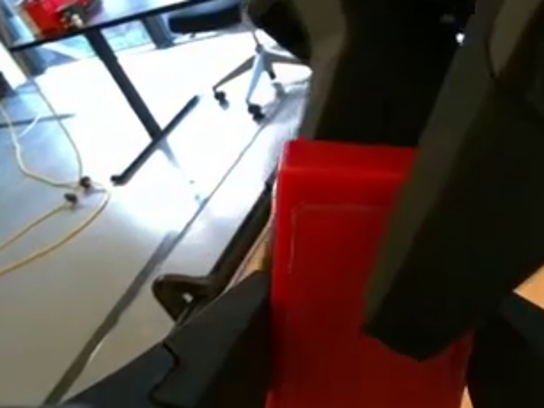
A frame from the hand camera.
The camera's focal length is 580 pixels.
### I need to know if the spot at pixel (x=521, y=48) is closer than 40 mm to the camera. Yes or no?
No.

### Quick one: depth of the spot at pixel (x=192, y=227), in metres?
About 2.370 m.

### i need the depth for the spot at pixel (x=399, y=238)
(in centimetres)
About 8.2 cm.

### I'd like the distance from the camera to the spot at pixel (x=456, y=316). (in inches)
About 3.3 in.

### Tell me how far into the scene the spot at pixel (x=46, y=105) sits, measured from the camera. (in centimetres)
About 431.7 cm.

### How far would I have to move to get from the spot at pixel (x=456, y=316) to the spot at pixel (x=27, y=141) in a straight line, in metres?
About 4.226 m.

